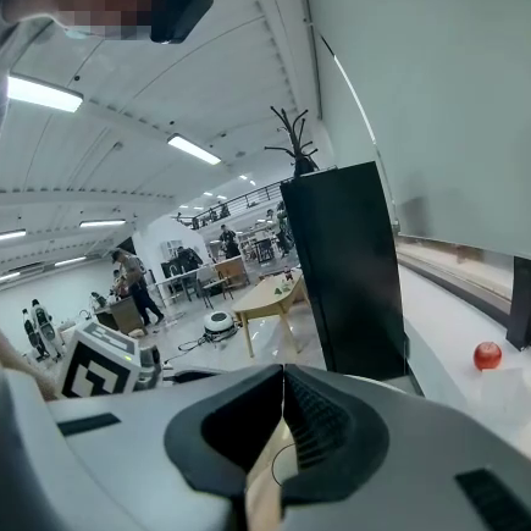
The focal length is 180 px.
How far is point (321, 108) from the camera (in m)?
2.236
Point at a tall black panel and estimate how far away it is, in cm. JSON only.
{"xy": [346, 271], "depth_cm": 76.2}
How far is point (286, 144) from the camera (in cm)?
376.7
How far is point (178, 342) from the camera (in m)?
2.258
